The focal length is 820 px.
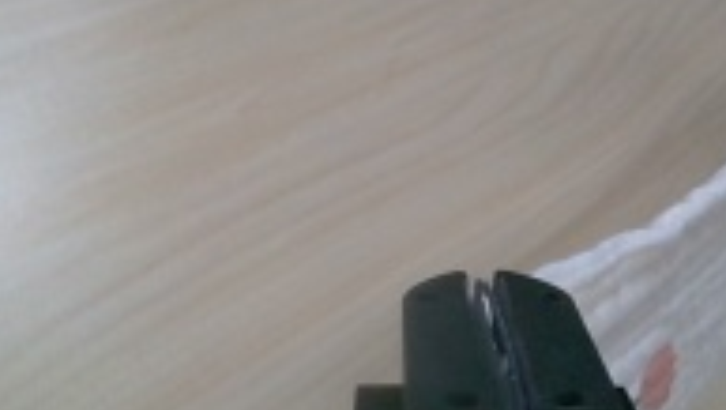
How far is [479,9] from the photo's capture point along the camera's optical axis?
1.500ft

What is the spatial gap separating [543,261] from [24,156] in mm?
194

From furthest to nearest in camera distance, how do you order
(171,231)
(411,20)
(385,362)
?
(411,20) → (171,231) → (385,362)

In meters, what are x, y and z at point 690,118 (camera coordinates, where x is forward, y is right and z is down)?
(0.399, 0.161, -0.042)

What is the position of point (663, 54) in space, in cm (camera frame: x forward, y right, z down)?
(44.8, 16.5, -8.1)

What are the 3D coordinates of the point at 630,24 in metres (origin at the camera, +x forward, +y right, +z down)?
(0.472, 0.153, -0.102)

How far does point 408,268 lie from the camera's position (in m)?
0.29

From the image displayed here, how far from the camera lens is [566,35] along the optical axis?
1.472 feet

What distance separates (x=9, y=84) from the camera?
340mm

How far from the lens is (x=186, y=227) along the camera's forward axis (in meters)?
0.29

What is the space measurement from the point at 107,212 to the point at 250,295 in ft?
0.20

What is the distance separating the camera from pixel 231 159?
1.056 feet

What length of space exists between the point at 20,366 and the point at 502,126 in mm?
224

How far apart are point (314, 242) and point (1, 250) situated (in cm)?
10.2

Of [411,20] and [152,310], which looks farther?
[411,20]

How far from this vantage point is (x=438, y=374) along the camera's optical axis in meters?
0.08

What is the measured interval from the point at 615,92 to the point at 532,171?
3.69 inches

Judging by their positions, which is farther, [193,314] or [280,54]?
[280,54]

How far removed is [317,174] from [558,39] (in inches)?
7.38

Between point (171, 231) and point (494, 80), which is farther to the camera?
point (494, 80)

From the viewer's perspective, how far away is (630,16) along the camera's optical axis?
1.570 ft

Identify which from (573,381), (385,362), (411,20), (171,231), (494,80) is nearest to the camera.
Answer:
(573,381)

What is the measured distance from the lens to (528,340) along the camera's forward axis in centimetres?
8.6
